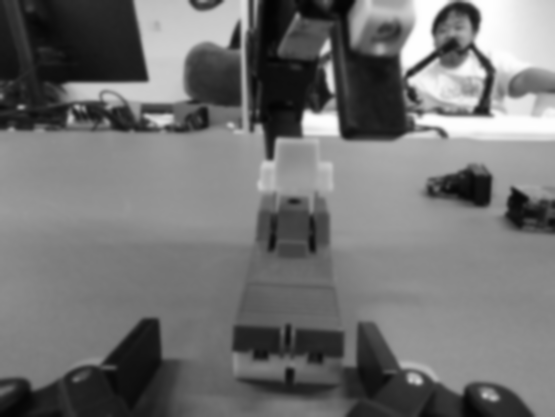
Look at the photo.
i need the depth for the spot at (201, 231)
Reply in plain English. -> Roughly 26.9 centimetres from the viewpoint.
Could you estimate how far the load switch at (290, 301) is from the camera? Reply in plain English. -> Roughly 14.1 centimetres from the viewpoint.
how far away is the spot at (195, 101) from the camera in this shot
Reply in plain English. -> Approximately 90.4 centimetres.
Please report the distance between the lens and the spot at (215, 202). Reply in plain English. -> About 33.2 centimetres.
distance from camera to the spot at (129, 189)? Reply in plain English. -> Somewhere near 36.4 centimetres.
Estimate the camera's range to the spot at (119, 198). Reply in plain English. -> It's 33.4 centimetres away.
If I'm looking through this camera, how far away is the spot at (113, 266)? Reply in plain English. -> 21.7 centimetres or so.
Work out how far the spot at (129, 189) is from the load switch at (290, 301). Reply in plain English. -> Looks like 28.6 centimetres.
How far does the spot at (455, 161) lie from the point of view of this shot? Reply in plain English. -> It's roughly 52.4 centimetres from the lens.
